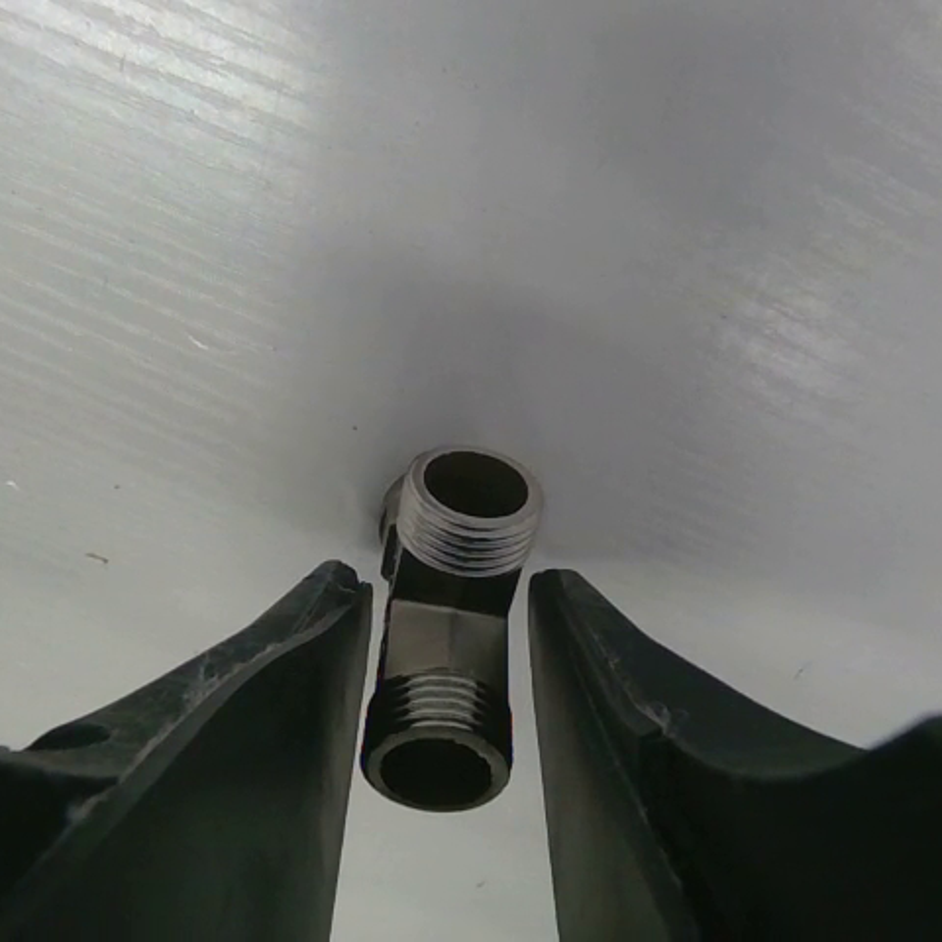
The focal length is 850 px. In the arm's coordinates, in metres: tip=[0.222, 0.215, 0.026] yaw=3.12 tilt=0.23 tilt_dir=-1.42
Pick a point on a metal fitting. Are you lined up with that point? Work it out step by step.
Metal fitting: at (464, 501)
Where the gripper would land: (446, 571)
Offset right in the image ~ 0.003 m
Offset up in the image ~ 0.019 m
Image right, in the arm's axes = (cos(yaw), sin(yaw)) = (cos(3.12), sin(3.12)) = (-1.000, 0.022)
Image up, in the arm's axes = (-sin(yaw), cos(yaw)) = (-0.022, -1.000)
Move = offset right * image right + offset up * image up = 0.003 * (-1.000, 0.022) + 0.019 * (-0.022, -1.000) = (-0.003, -0.019) m
Target = tip + move = (0.222, 0.215) + (-0.003, -0.019) = (0.219, 0.196) m
Length of the move = sqrt((-0.003)**2 + (-0.019)**2) = 0.019 m
Lined up (within 0.02 m)? 0.019 < 0.02, so yes
